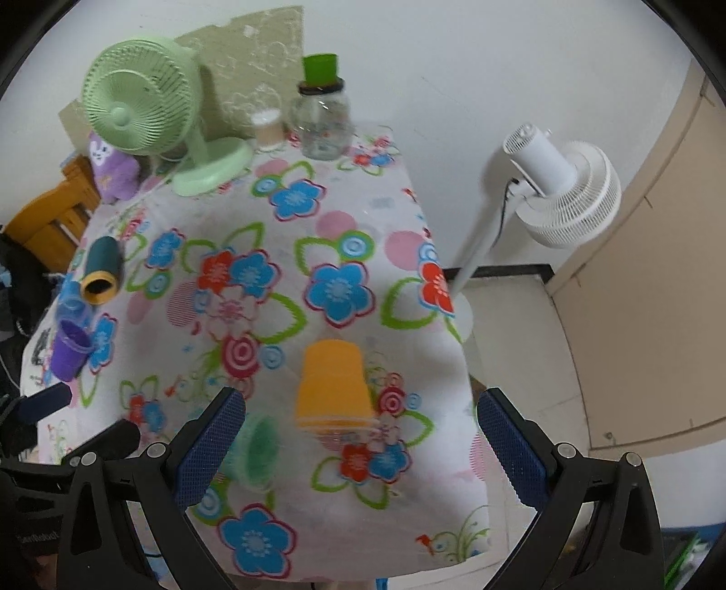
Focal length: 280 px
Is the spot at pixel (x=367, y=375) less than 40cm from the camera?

Yes.

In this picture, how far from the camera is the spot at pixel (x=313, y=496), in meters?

About 0.222m.

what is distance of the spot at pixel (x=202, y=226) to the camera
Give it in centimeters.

About 36.6cm.

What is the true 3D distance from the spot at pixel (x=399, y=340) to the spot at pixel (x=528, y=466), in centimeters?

About 22.9cm.

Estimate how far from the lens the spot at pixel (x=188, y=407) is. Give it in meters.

About 0.254m.

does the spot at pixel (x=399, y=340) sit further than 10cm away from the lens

Yes.

